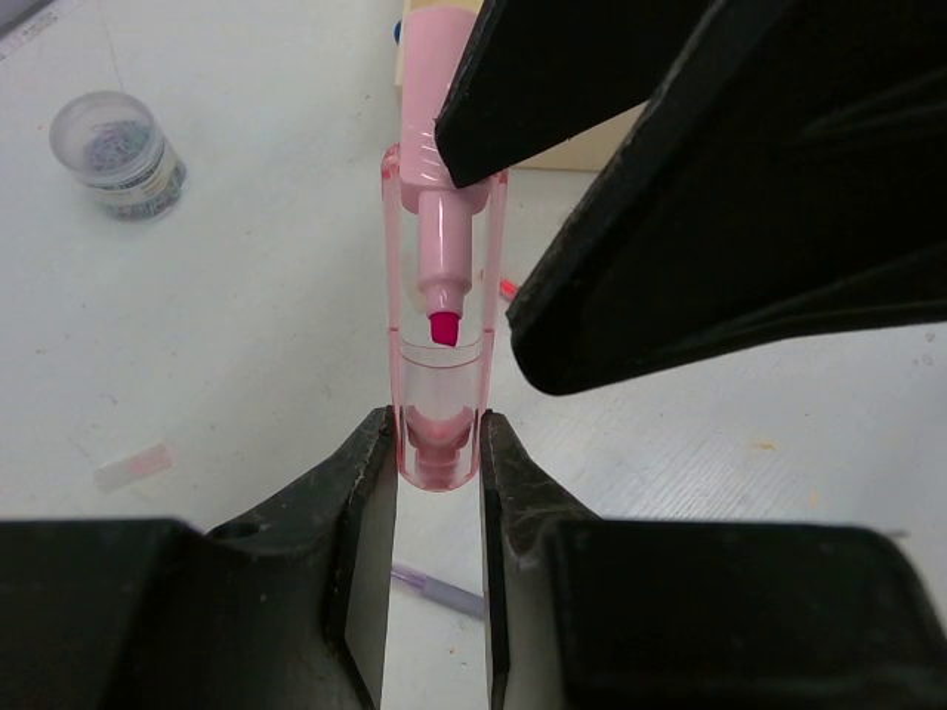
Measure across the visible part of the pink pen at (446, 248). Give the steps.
Real size ≈ 2.4 cm
Edges: (386, 248), (499, 248)
Size in the image = 499 - 386 = 113 px
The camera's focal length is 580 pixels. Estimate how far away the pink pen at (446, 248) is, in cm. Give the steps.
Depth = focal length * real size / size in the image = 580 * 2.4 / 113 = 12.3 cm
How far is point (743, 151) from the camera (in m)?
0.050
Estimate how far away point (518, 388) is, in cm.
34.6
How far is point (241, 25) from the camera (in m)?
0.419
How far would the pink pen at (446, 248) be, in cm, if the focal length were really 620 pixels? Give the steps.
Depth = focal length * real size / size in the image = 620 * 2.4 / 113 = 13.2 cm
